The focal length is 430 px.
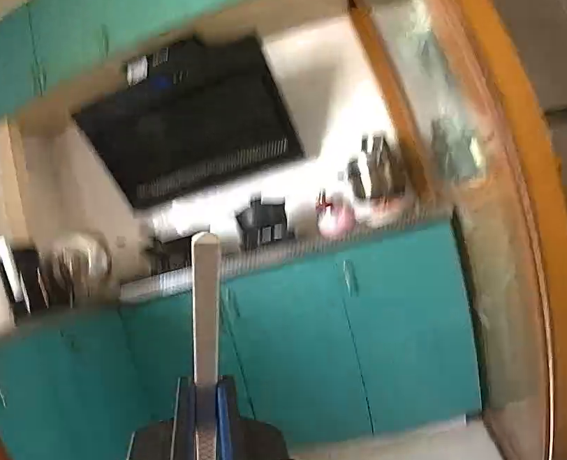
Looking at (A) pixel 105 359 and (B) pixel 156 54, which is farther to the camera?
(B) pixel 156 54

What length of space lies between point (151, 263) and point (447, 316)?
1202 mm

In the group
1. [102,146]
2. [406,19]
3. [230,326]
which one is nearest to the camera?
[406,19]

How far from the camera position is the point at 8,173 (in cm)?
173.1

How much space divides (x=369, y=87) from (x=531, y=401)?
1.52 m

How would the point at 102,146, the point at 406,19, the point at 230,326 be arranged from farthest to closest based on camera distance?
1. the point at 102,146
2. the point at 230,326
3. the point at 406,19

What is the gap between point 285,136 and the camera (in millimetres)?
1873

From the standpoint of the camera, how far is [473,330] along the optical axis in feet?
4.54

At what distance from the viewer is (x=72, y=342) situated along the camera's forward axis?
124.5 cm

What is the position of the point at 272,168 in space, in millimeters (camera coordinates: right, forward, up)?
(-45, 1952, 282)

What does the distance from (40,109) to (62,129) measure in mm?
308

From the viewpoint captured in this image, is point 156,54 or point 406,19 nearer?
point 406,19

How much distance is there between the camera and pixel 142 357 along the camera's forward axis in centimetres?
155.6

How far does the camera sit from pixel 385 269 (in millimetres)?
1429

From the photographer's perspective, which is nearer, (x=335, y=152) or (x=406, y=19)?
(x=406, y=19)

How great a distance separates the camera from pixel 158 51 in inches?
69.42

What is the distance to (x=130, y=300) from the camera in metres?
1.57

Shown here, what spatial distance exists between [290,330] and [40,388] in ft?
2.79

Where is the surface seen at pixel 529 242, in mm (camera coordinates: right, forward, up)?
(515, 789, -9)

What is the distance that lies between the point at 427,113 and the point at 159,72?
110.7 cm

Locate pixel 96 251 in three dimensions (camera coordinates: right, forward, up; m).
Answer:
(-0.751, 1.616, -0.076)

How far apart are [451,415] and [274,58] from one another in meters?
1.75

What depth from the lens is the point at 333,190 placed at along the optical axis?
193.5 centimetres
